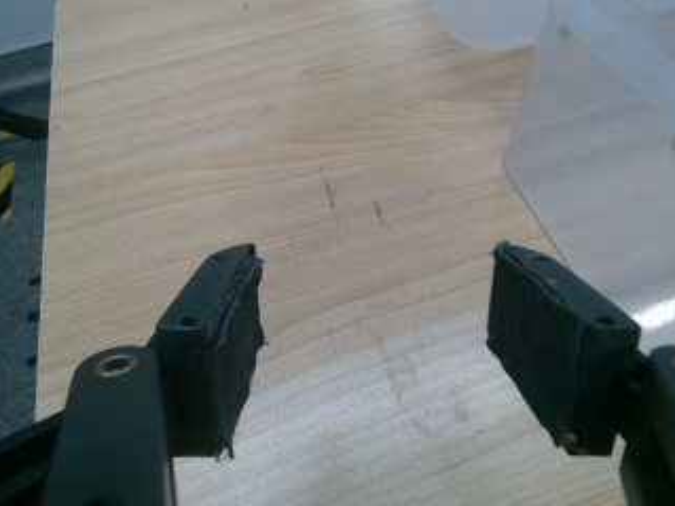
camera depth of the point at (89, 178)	25.6 cm
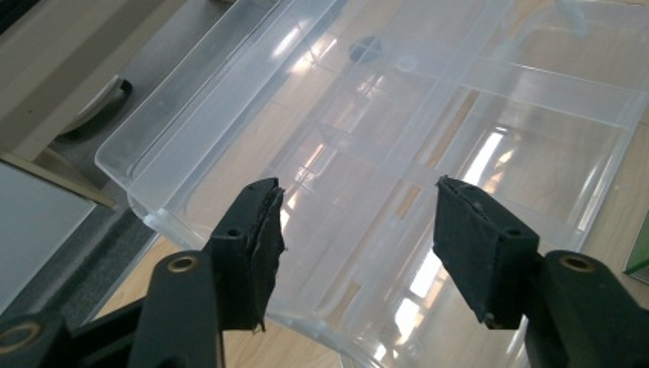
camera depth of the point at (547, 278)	6.5 cm
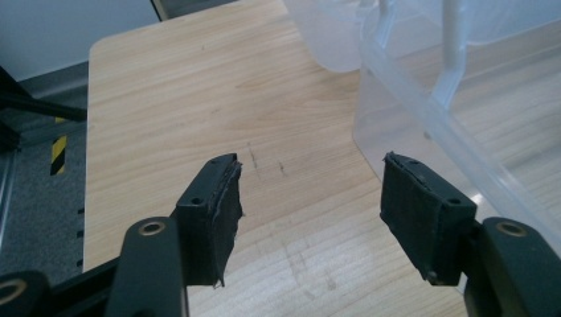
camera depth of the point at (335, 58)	31.5 cm
